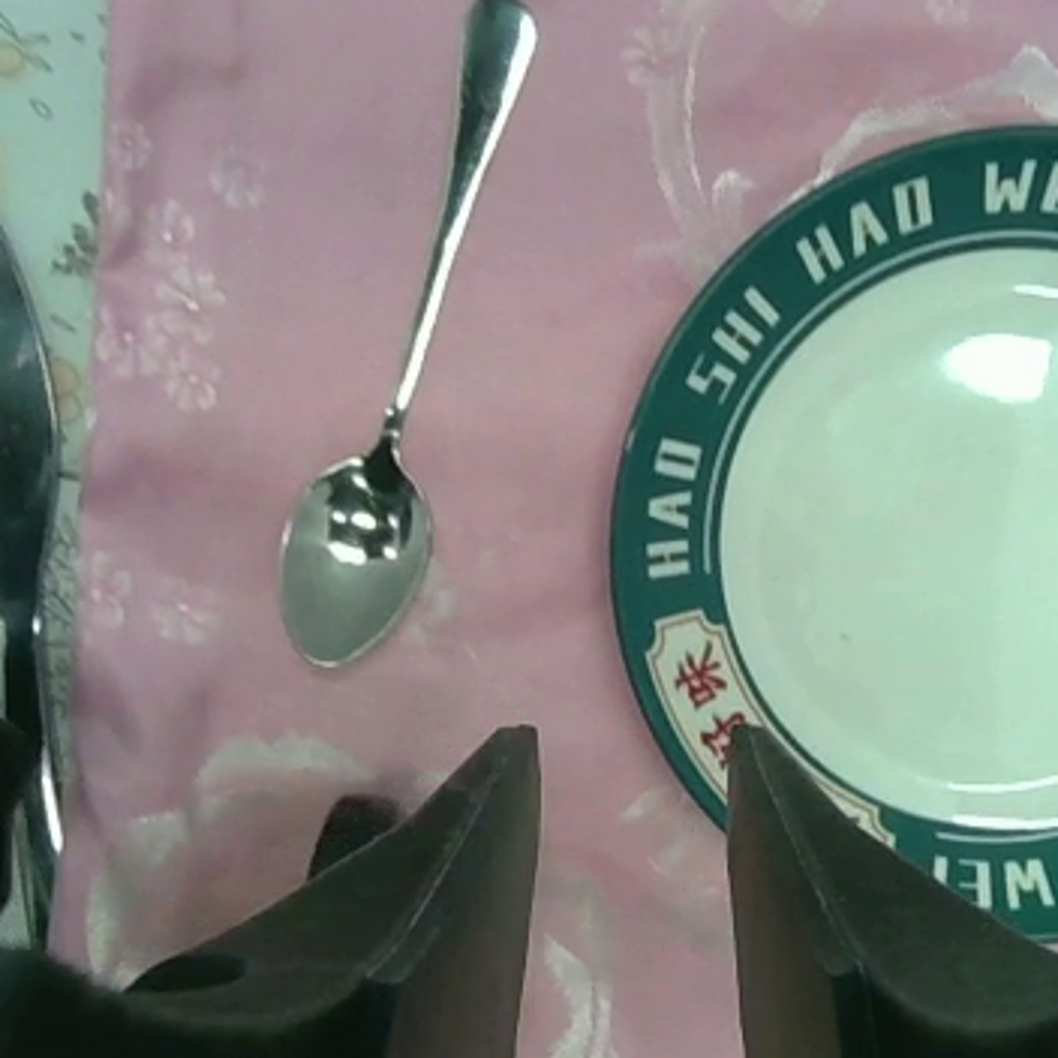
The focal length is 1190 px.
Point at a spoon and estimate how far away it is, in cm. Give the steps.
Pixel: (356, 545)
Opposite edges: (317, 665), (532, 21)
Span in the image = sqrt((532 - 317)**2 + (665 - 21)**2) = 679 px
Physical span ~ 16.8 cm
Depth = focal length * physical span / span in the image = 1190 * 16.8 / 679 = 29.4 cm
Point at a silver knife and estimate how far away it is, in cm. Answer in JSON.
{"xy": [10, 371], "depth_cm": 30.5}
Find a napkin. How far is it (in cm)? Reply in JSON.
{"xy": [722, 64], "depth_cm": 28.6}
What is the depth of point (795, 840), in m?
0.103
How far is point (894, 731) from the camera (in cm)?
30.9
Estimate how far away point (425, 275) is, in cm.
29.8
